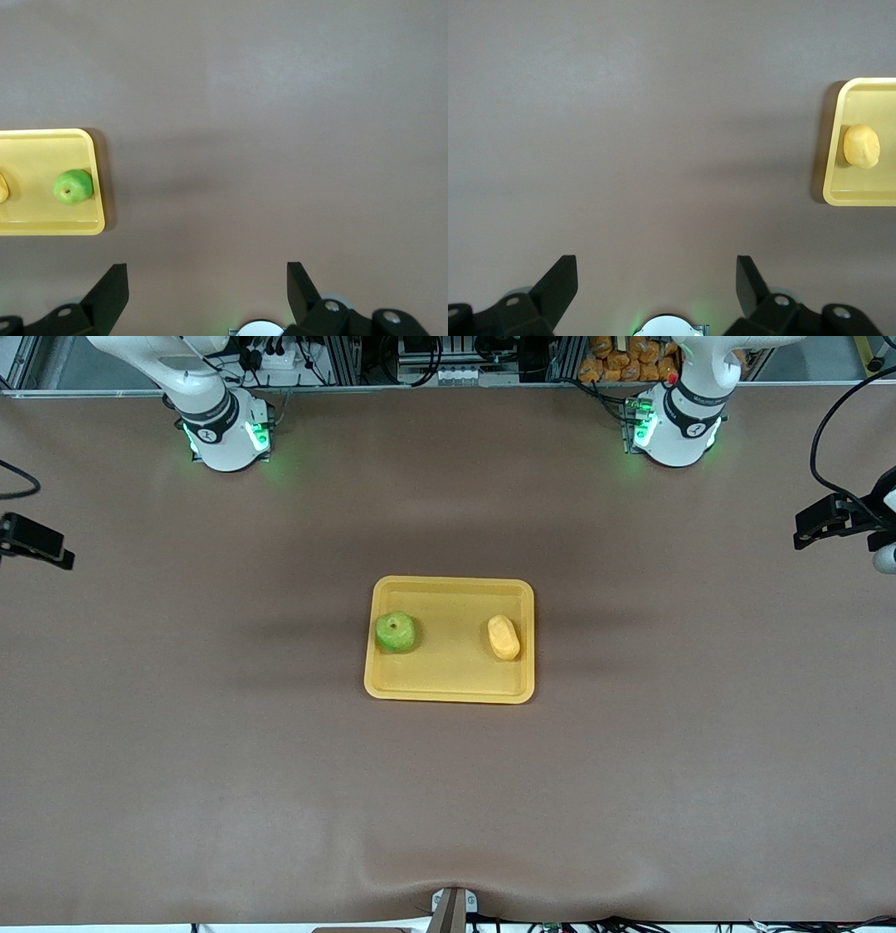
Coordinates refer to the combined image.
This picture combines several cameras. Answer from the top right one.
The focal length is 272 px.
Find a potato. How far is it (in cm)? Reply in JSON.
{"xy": [861, 145], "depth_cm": 51.7}
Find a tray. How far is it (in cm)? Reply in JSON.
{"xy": [838, 140], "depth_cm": 55.7}
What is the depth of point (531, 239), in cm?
64.9
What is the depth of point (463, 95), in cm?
56.0
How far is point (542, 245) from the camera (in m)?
0.652
